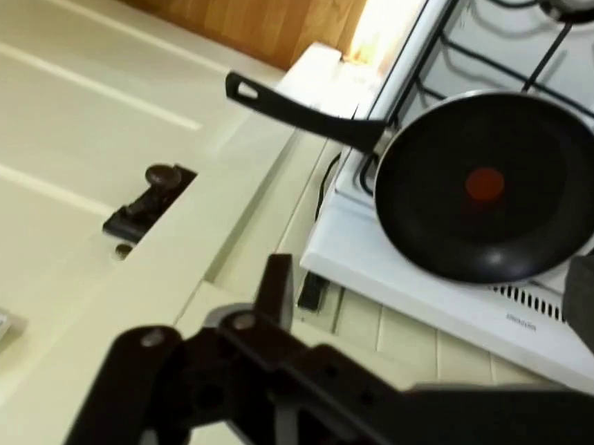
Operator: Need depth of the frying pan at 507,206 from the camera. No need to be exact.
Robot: 24 inches
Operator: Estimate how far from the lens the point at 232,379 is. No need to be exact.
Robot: 5 inches
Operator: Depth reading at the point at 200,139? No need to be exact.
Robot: 42 inches
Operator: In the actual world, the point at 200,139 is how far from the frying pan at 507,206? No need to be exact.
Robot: 26 inches
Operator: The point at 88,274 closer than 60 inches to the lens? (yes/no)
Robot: yes
